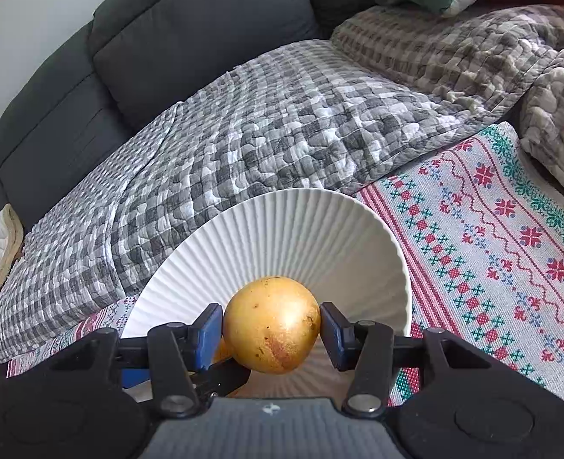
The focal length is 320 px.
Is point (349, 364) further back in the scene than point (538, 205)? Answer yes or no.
No
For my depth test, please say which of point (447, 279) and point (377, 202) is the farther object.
Point (377, 202)
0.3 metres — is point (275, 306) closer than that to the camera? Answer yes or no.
Yes
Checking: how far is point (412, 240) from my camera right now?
0.196 metres
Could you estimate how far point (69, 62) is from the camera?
0.695 metres
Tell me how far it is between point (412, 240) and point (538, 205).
0.094 metres
